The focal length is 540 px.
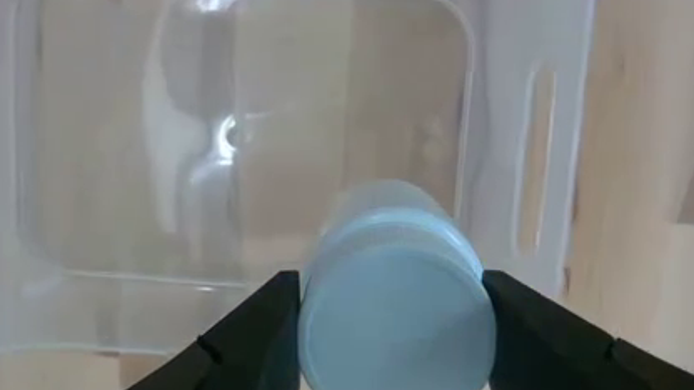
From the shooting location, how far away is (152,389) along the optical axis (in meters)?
0.062

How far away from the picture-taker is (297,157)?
22.1 centimetres

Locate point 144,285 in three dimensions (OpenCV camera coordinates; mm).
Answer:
(-84, 38, 225)

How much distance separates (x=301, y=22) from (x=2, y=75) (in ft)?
0.402

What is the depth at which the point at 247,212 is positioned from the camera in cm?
22.2

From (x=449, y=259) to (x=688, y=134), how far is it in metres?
0.185

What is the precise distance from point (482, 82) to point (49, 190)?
0.599ft

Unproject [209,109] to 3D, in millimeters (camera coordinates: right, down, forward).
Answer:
(-56, -35, 220)

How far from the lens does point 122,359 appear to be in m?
0.228

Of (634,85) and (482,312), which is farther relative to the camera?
(634,85)

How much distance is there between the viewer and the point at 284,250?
0.732 ft

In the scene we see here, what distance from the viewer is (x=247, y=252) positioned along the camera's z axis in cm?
22.4

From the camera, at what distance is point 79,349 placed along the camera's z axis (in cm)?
22.8

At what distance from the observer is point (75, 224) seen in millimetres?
223

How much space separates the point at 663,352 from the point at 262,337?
214 mm

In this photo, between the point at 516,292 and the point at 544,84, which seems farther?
the point at 544,84
